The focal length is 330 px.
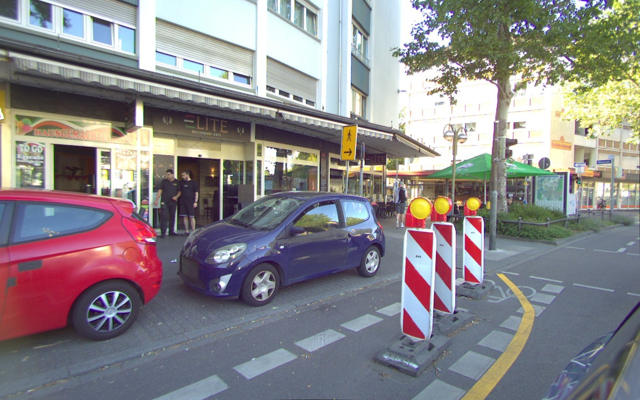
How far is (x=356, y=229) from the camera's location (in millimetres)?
5620

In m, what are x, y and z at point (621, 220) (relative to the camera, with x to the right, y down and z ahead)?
(15.02, 1.14, 16.27)

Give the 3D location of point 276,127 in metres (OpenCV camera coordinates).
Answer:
(-1.37, -2.32, 11.65)

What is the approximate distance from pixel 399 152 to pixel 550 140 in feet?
58.9

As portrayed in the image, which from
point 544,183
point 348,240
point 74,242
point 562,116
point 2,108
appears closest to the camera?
point 74,242

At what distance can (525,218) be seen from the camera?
11362 millimetres

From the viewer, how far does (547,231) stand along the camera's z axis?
34.1 ft

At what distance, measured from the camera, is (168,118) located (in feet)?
30.0

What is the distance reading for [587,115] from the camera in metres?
26.7

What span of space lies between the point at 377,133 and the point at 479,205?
17.2ft

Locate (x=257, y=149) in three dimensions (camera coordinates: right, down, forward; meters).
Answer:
(-1.95, -1.51, 11.09)

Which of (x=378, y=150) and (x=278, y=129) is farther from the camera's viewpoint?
(x=378, y=150)

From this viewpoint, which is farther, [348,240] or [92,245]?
[348,240]

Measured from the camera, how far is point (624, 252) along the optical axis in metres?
8.44

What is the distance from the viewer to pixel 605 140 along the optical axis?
3364 centimetres

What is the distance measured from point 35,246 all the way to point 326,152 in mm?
11804

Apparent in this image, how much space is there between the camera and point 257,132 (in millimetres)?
11028

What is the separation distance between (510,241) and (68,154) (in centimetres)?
1545

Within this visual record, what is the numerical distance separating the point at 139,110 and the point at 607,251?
12034mm

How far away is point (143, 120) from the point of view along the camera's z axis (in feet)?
28.6

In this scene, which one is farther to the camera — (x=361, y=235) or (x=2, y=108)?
(x=2, y=108)

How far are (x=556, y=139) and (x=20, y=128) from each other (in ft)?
116

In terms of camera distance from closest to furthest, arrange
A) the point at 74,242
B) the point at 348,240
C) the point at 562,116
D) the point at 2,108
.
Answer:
the point at 74,242 → the point at 348,240 → the point at 2,108 → the point at 562,116
